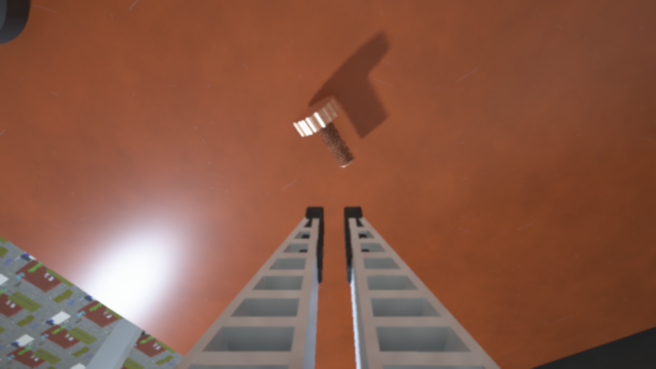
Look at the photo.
Measured from the camera, the bolt at pixel column 327, row 131 is 23cm away.
The camera is separated from point column 462, row 151 by 26cm.
In camera coordinates, point column 73, row 88 has a depth of 23cm.
Point column 77, row 157 has a depth from the camera of 26cm.
Point column 109, row 276 is at a depth of 33cm.
The distance between the lens and point column 107, row 280 is 33cm.
